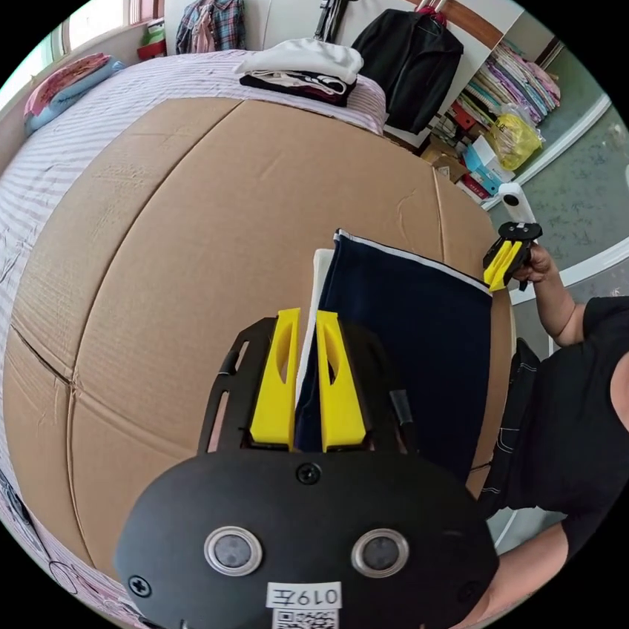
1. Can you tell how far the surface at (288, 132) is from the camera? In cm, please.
It's roughly 51.8cm from the lens.
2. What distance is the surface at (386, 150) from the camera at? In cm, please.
Estimated at 59.7cm.
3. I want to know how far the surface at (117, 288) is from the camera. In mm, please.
Somewhere near 323mm.
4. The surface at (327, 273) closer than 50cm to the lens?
yes
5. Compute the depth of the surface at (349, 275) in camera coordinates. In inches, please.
Approximately 16.0in.
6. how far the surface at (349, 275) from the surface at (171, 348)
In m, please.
The distance is about 0.374m.
